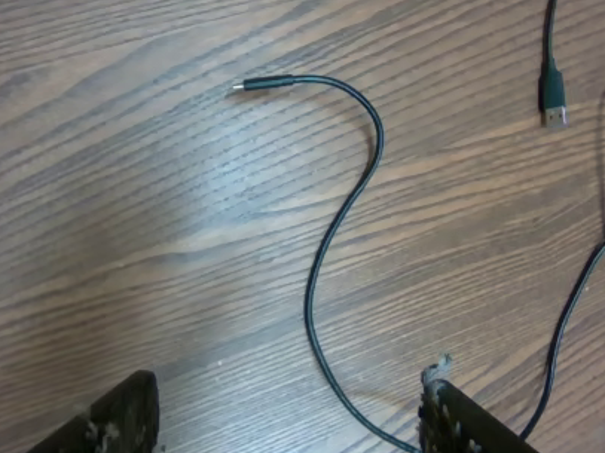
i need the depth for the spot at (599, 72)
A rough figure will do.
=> 37 cm
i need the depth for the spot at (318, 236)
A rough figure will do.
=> 32 cm
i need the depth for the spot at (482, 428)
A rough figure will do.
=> 7 cm
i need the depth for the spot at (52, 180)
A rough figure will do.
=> 28 cm
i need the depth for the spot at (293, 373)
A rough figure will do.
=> 32 cm
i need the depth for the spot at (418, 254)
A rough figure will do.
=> 34 cm
